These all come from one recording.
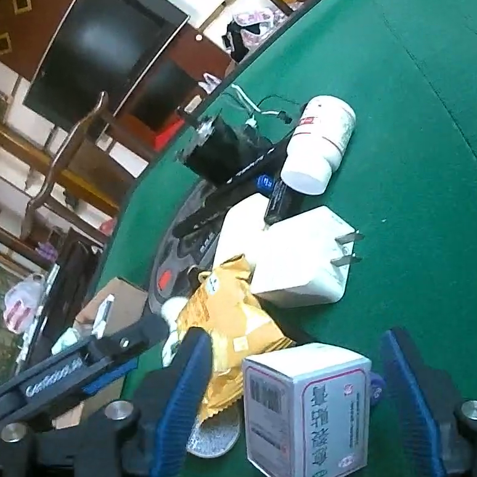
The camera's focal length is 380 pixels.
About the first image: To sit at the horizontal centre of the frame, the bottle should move left.
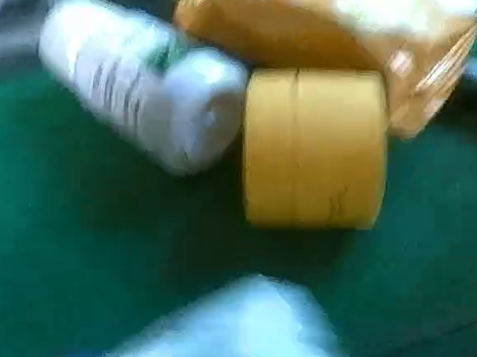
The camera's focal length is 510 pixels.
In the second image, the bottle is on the left.
